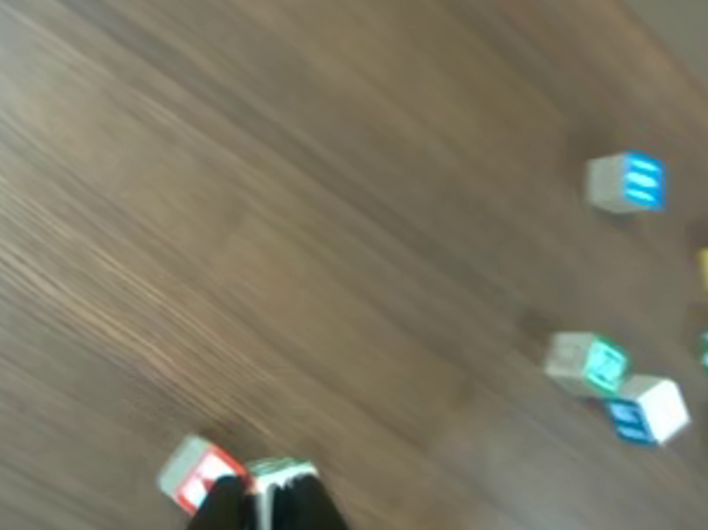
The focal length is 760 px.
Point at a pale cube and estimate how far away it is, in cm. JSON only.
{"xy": [650, 414], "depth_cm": 45.1}
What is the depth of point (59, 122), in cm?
35.5
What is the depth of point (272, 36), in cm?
40.2
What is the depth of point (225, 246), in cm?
38.3
